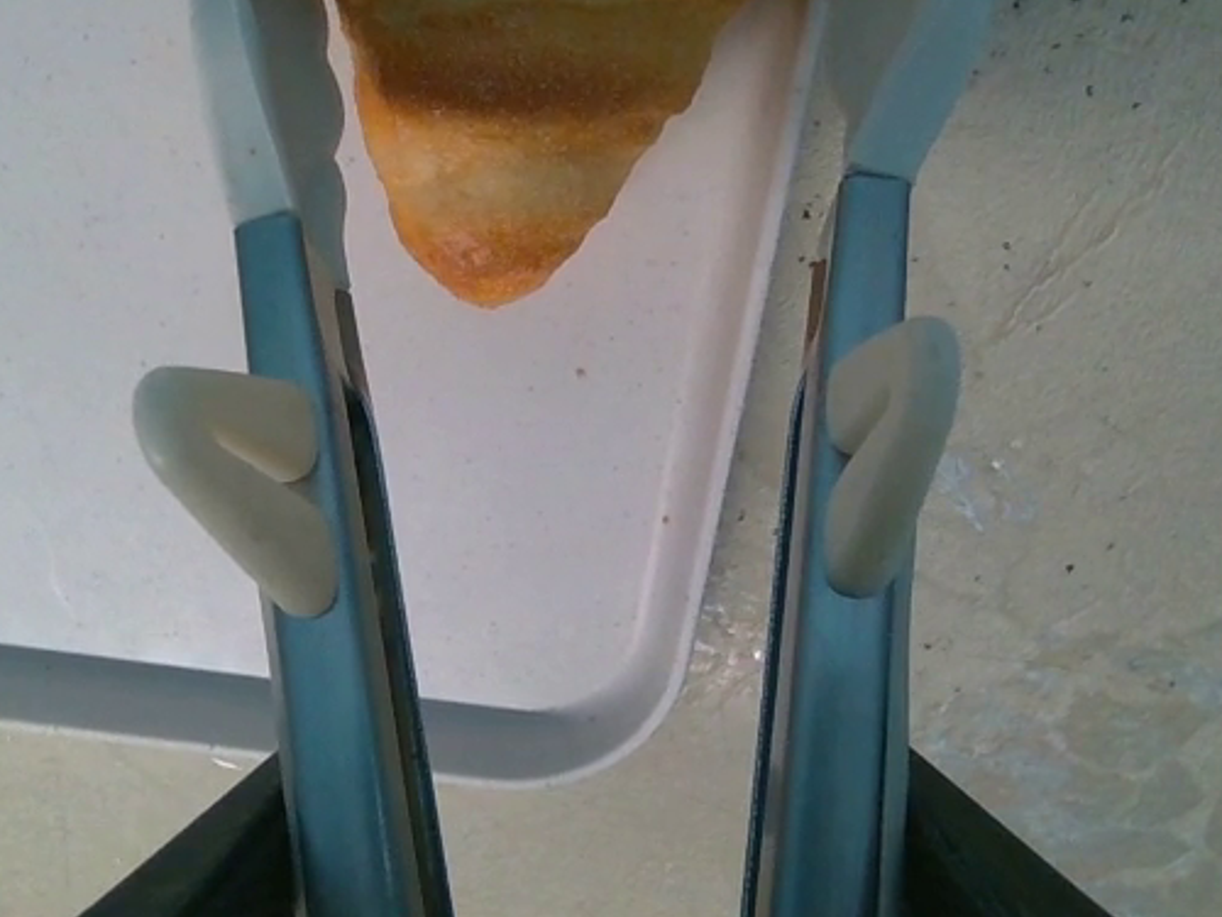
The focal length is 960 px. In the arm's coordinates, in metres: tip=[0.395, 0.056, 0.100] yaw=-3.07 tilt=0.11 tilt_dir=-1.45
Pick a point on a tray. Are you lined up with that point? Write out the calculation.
Tray: pixel (13, 248)
Going straight down, the gripper lands at: (592, 454)
Error right in the image ~ -0.101 m
Error up in the image ~ 0.039 m
Image right, in the arm's axes = (cos(yaw), sin(yaw)) = (cos(-3.07), sin(-3.07)) = (-0.997, -0.072)
Image up, in the arm's axes = (-sin(yaw), cos(yaw)) = (0.072, -0.997)
Move = error right * image right + error up * image up = -0.101 * (-0.997, -0.072) + 0.039 * (0.072, -0.997) = (0.104, -0.032) m
Target = tip + move = (0.395, 0.056) + (0.104, -0.032) = (0.499, 0.024) m
Distance to move = sqrt(0.104**2 + (-0.032)**2) = 0.109 m
Lined up (within 0.02 m)? 0.109 >= 0.02, so no
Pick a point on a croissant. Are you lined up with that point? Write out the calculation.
Croissant: pixel (534, 15)
Going straight down, the gripper lands at: (592, 454)
Error right in the image ~ -0.006 m
Error up in the image ~ 0.072 m
Image right, in the arm's axes = (cos(yaw), sin(yaw)) = (cos(-3.07), sin(-3.07)) = (-0.997, -0.072)
Image up, in the arm's axes = (-sin(yaw), cos(yaw)) = (0.072, -0.997)
Move = error right * image right + error up * image up = -0.006 * (-0.997, -0.072) + 0.072 * (0.072, -0.997) = (0.011, -0.071) m
Target = tip + move = (0.395, 0.056) + (0.011, -0.071) = (0.406, -0.015) m
Distance to move = sqrt(0.011**2 + (-0.071)**2) = 0.072 m
Lined up (within 0.02 m)? 0.072 >= 0.02, so no
